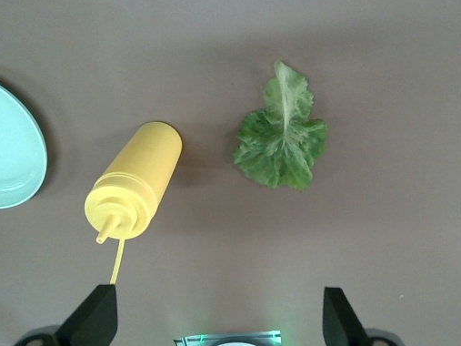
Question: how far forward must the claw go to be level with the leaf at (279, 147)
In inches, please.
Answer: roughly 11.7 inches

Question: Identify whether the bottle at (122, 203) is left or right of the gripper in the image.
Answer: left

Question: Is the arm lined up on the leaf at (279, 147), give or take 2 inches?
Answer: no

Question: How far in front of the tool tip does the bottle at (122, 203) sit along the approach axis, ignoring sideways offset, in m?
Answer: roughly 0.154 metres

